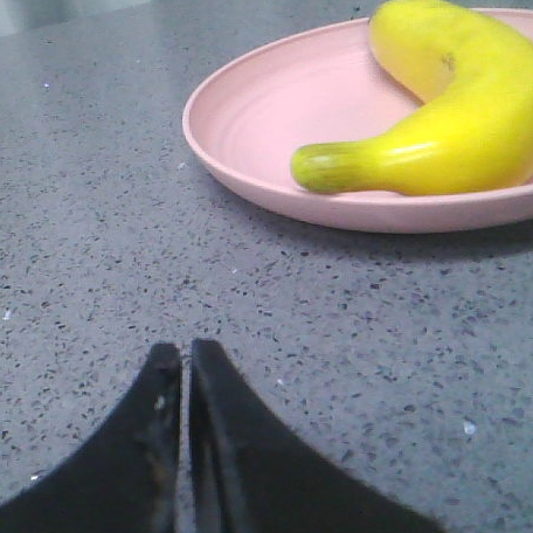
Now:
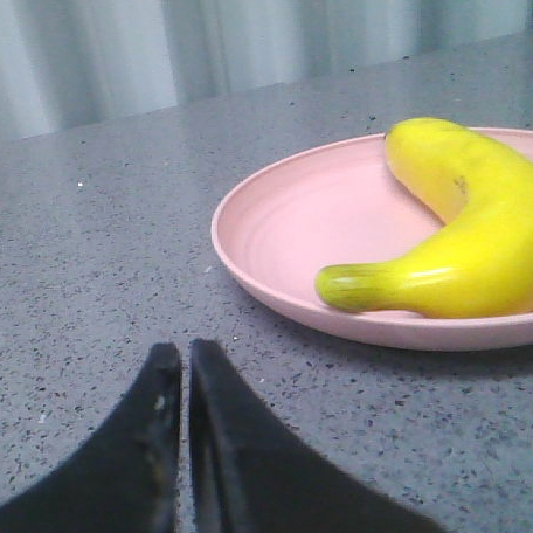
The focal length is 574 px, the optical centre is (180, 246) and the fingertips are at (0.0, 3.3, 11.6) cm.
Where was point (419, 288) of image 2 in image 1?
[399, 164]
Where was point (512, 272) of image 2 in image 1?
[499, 144]
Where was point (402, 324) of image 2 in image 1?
[381, 204]
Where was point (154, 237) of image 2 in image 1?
[125, 136]
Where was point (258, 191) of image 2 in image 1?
[234, 81]
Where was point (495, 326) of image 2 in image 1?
[478, 202]
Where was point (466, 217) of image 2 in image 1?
[452, 92]
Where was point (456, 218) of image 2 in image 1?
[441, 94]
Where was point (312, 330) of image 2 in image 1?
[288, 219]
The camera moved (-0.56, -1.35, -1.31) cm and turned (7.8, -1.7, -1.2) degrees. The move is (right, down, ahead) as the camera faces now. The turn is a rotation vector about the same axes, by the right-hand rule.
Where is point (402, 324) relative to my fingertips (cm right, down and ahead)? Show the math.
Match in image 1: (381, 204)
Lens distortion: small
With the camera's turn undone = (381, 204) rotated by (-7.8, 1.7, 1.2) degrees = (400, 287)
Disparity in y = 287 - 324 = -37 px
Pixels from centre = 287 - 246 = 41 px
Depth = (focal length * move down - pixels from centre * move ahead) / disparity = (574 * (-1.35) - 41 * (-1.31)) / (-37) = (-774.9 - (-53.71)) / (-37) = -721.19 / (-37) = 19.5 cm
Right of the camera = (x - centre x) * depth / focal length = (402 - 180) * 19.5 / 574 = 7.5 cm
Down from the camera = (y - centre y) * depth / focal length = (324 - 246) * 19.5 / 574 = 2.6 cm
From the fingertips = (right, down, depth) - fingertips = (7.5, 2.6, 19.5) - (0.0, 3.3, 11.6) = (7.5, -0.7, 7.9) cm
Between the fingers? no
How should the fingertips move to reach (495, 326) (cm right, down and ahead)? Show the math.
Match in image 1: (478, 202)
Lens distortion: small
With the camera's turn undone = (478, 202) rotated by (-7.8, 1.7, 1.2) degrees = (500, 287)
Disparity in y = 287 - 326 = -39 px
Pixels from centre = 287 - 246 = 41 px
Depth = (focal length * move down - pixels from centre * move ahead) / disparity = (574 * (-1.35) - 41 * (-1.31)) / (-39) = (-774.9 - (-53.71)) / (-39) = -721.19 / (-39) = 18.5 cm
Right of the camera ~ 10.0 cm
Down from the camera ~ 2.5 cm
From the fingertips = (right, down, depth) - fingertips = (10.0, 2.5, 18.5) - (0.0, 3.3, 11.6) = (10.0, -0.8, 6.9) cm
Between the fingers? no
